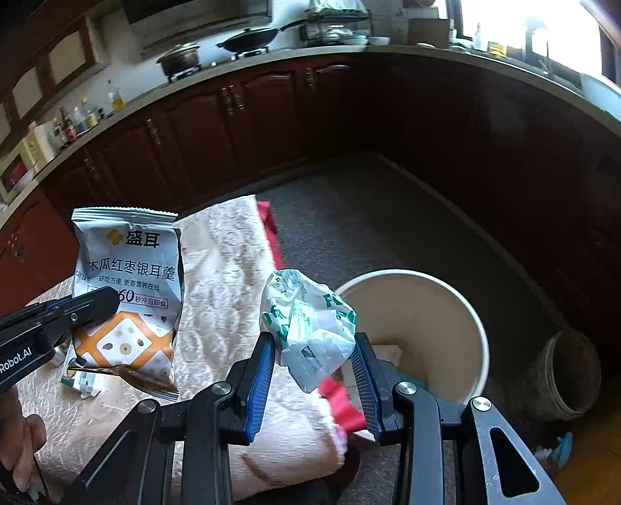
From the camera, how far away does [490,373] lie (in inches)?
24.46

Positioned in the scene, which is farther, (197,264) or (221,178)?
(221,178)

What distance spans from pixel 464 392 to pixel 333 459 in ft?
0.83

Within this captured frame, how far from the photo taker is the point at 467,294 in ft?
2.81

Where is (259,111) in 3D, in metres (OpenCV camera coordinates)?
(-0.265, -0.756, 1.194)

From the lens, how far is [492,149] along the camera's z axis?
30.37 inches

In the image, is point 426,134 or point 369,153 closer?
point 426,134

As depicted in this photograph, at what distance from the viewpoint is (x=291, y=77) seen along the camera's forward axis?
1127mm

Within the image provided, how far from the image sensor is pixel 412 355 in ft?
1.65

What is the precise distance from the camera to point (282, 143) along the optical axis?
1374 mm

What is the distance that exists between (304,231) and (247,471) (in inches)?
43.85

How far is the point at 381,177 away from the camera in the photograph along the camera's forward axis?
1.48m

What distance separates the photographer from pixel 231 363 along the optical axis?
23.2 cm

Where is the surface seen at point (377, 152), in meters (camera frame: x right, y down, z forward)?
(0.447, -0.672, 1.578)

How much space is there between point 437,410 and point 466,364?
35.3 centimetres

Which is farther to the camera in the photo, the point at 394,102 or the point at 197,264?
the point at 394,102

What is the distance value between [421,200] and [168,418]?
1.43m

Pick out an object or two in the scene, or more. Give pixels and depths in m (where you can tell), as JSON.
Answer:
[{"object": "crumpled white-and-green plastic wrapper", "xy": [310, 325], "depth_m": 0.110}, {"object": "grey pot", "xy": [573, 374]}, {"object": "white bin", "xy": [449, 313], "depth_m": 0.371}]
